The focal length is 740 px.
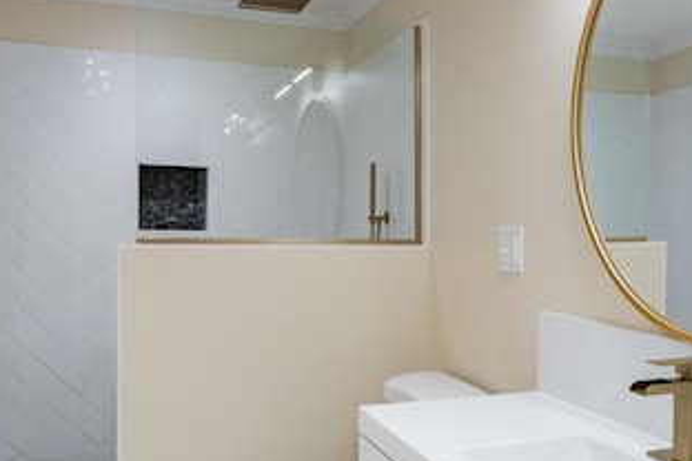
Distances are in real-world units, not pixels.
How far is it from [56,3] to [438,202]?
204cm

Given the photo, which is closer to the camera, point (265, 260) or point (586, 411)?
point (586, 411)

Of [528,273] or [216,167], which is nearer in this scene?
[528,273]

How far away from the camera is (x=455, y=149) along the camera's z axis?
2.47 m

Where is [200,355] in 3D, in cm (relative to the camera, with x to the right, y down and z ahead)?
(-46, 41, 249)

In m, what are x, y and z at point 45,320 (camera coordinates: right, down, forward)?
(-1.31, 0.40, 3.47)

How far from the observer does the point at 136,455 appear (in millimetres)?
2433

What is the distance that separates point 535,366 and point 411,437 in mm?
615

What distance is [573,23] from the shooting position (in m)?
1.78

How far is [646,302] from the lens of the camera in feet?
4.91

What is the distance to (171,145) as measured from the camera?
10.4 ft

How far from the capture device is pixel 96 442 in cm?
351

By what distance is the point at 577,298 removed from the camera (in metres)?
1.78

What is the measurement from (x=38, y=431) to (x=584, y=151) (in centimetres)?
279

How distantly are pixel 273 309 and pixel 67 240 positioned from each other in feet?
4.50

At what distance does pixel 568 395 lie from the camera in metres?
1.76

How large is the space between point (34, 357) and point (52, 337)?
11cm

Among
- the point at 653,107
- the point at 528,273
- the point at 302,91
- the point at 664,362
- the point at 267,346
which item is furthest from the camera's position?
the point at 302,91

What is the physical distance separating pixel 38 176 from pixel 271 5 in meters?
1.29

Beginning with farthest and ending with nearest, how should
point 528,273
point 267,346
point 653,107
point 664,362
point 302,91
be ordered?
point 302,91
point 267,346
point 528,273
point 653,107
point 664,362

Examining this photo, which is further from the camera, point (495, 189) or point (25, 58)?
point (25, 58)

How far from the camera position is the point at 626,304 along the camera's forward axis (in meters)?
1.59

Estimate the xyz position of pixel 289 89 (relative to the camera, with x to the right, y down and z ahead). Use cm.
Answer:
(-21, -56, 300)
